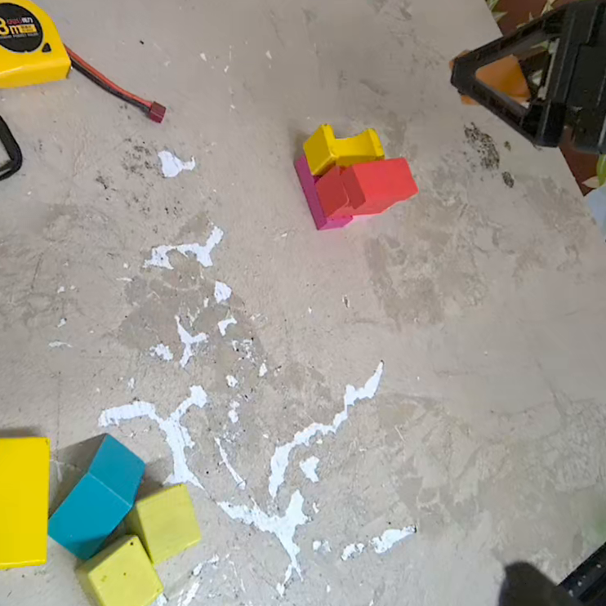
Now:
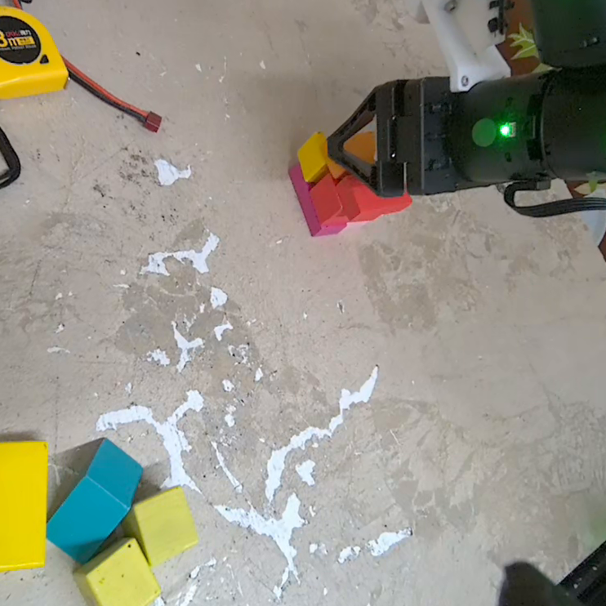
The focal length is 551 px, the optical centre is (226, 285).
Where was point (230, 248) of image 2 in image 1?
[235, 242]
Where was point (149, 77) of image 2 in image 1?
[153, 66]
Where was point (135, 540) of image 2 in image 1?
[137, 537]
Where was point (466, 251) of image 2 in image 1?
[473, 246]
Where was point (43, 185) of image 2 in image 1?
[45, 177]
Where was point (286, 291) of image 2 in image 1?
[291, 286]
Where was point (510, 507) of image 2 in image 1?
[515, 504]
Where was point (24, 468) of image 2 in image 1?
[25, 464]
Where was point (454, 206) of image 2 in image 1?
[461, 199]
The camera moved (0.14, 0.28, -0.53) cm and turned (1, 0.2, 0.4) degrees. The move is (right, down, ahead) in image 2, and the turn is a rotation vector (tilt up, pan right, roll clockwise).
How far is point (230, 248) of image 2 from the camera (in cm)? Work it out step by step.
Match in image 1: (235, 242)
Lens distortion: small
With the camera's turn undone = (235, 242) rotated by (-1, -0.2, -0.4) degrees = (233, 252)
Parallax in y = 252 - 248 = 4 px, too small to triangulate
Depth ≈ 41.7 cm
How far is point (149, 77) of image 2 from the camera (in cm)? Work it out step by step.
Match in image 1: (153, 66)
Lens distortion: small, but non-square pixels can throw off triangulation
Depth ≈ 44.3 cm
